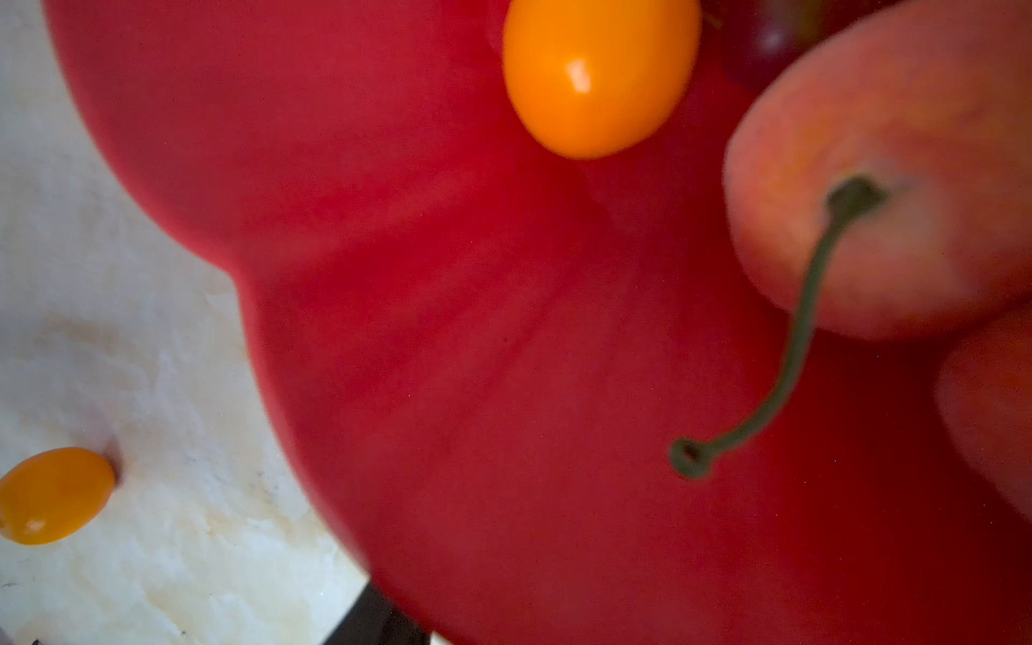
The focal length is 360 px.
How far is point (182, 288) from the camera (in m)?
0.131
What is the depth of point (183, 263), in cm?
12.9
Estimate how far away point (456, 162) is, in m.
0.078
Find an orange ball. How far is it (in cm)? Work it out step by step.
Position in the image: (596, 59)
Edge pixels: (504, 79), (687, 79)
Apparent span = 687 − 504 = 183 px
Physical span ≈ 3.0 cm
Distance from the camera = focal length × physical span / apparent span = 360 × 3.0 / 183 = 5.9 cm
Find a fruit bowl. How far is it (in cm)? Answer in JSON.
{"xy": [338, 202], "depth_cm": 6.8}
